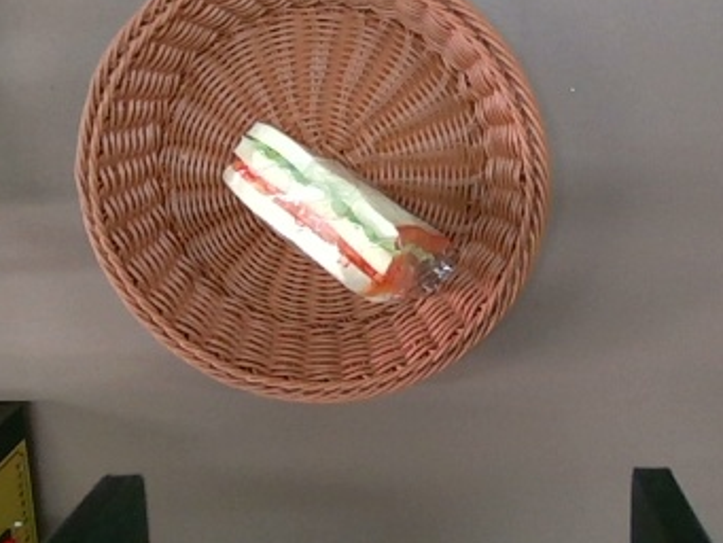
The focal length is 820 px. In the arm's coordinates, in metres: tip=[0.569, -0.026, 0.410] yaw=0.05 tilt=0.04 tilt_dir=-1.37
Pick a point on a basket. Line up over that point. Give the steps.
Basket: at (338, 43)
Where the gripper would land: (419, 140)
Offset right in the picture ≈ -0.053 m
Offset up in the picture ≈ 0.065 m
Picture right, in the arm's axes = (cos(yaw), sin(yaw)) = (cos(0.05), sin(0.05)) = (0.999, 0.050)
Picture up, in the arm's axes = (-sin(yaw), cos(yaw)) = (-0.050, 0.999)
Move = offset right · picture right + offset up · picture up = -0.053 · (0.999, 0.050) + 0.065 · (-0.050, 0.999) = (-0.056, 0.062) m
New position = tip + move = (0.569, -0.026) + (-0.056, 0.062) = (0.513, 0.036) m
Length of the move = √((-0.056)² + 0.062²) = 0.084 m
Lined up before the move (within 0.02 m)? 0.084 ≥ 0.02, so no
